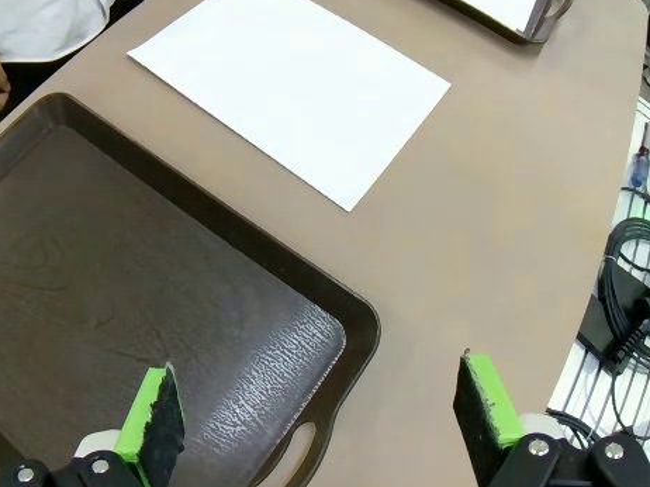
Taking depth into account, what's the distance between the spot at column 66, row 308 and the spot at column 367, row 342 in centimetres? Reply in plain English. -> The direct distance between the spot at column 66, row 308 and the spot at column 367, row 342 works out to 24.6 centimeters.
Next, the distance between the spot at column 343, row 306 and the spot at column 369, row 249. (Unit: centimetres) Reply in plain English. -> The estimated distance from the spot at column 369, row 249 to the spot at column 343, row 306 is 6.7 centimeters.
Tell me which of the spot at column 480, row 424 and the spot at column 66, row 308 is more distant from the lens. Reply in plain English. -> Looking at the spot at column 480, row 424 and the spot at column 66, row 308, the one further back is the spot at column 66, row 308.
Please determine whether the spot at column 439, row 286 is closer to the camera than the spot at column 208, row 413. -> nope
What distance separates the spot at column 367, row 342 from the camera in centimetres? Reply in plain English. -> The depth at the spot at column 367, row 342 is 39.6 centimeters.
